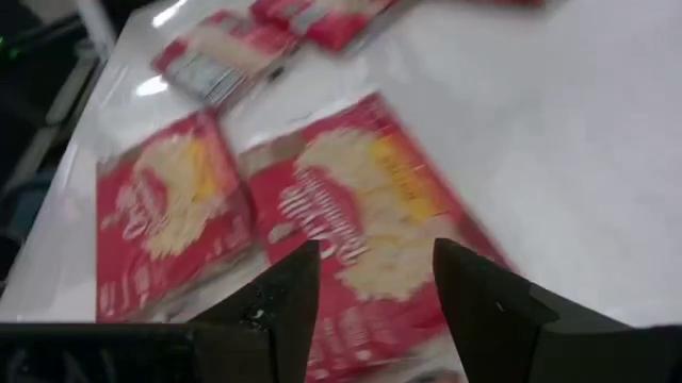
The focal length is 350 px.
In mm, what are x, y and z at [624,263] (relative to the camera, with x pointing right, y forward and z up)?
(115, 138, -29)

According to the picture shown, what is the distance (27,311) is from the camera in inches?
8.66

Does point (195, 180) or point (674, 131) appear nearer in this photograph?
point (674, 131)

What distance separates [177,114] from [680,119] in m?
0.343

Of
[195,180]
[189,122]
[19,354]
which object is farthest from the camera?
[189,122]

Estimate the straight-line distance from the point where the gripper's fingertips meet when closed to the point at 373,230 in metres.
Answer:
0.054

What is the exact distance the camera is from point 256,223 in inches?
7.62

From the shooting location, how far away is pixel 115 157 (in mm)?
272

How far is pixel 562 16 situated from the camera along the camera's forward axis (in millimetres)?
231

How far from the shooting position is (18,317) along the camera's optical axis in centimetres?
22.0

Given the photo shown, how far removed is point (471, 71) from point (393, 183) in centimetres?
10.9

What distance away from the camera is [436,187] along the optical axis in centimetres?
17.0

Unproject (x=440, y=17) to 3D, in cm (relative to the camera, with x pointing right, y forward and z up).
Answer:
(7.8, 27.1, 14.0)

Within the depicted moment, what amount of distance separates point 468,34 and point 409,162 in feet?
0.434

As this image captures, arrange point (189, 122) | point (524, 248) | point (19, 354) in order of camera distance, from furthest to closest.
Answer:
point (189, 122)
point (524, 248)
point (19, 354)

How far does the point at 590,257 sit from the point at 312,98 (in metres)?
0.199

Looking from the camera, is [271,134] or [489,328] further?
[271,134]

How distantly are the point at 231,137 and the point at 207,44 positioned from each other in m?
0.135

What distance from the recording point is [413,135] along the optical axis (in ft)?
0.689

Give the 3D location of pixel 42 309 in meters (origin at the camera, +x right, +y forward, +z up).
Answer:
(-0.192, 0.217, -0.074)

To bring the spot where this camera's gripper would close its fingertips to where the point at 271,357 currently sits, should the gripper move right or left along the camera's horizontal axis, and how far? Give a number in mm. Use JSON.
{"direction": "left", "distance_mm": 23}

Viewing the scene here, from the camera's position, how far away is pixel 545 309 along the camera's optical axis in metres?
0.062

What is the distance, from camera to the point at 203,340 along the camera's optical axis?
35mm

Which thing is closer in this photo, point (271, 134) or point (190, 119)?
point (271, 134)

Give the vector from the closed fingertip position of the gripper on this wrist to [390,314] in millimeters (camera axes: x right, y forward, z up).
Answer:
(9, 30, -31)

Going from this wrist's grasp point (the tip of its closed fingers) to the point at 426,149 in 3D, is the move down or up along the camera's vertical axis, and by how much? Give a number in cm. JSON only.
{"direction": "up", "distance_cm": 4.4}

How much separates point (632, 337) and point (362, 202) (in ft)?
0.447
